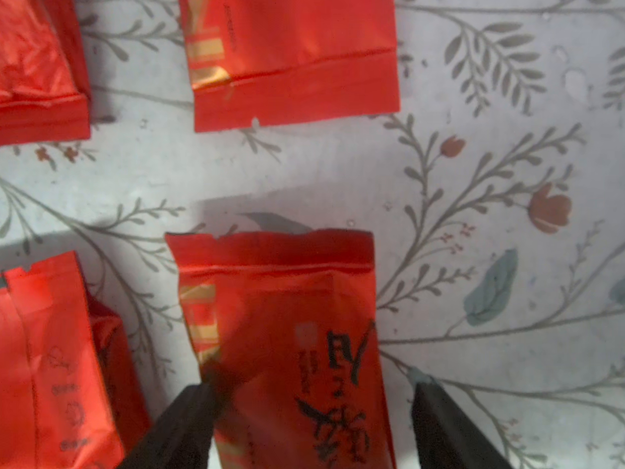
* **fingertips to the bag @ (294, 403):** 0.7 centimetres
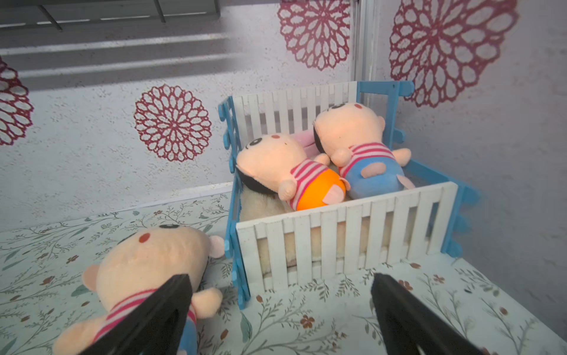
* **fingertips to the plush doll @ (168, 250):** 17.6 centimetres
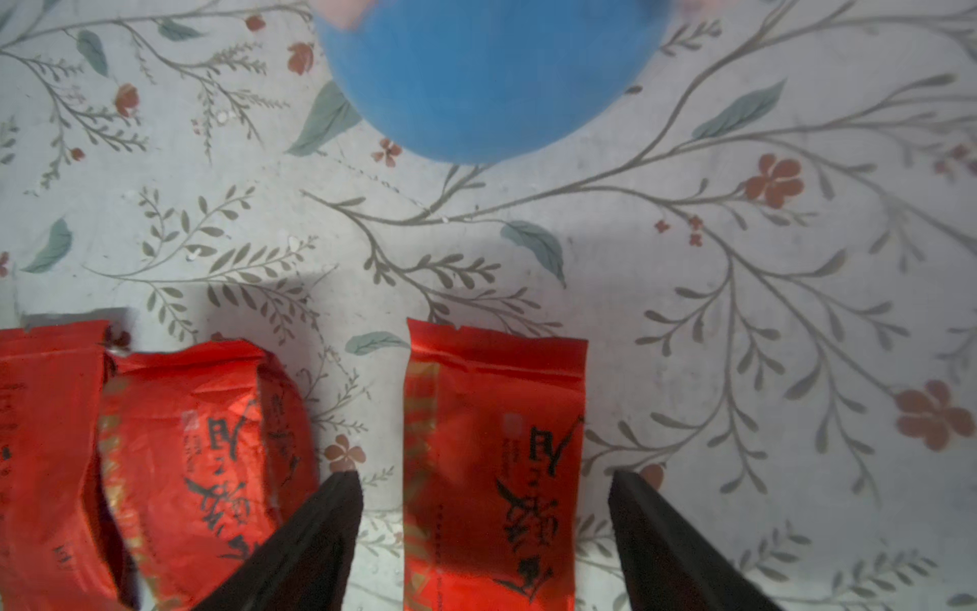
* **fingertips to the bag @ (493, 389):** 2.7 centimetres
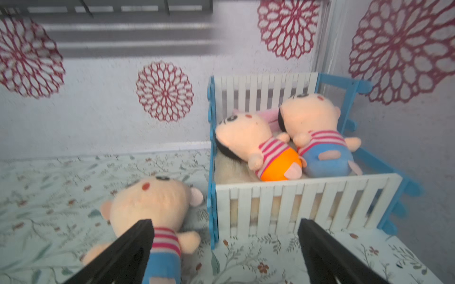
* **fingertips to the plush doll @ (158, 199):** 16.4 centimetres
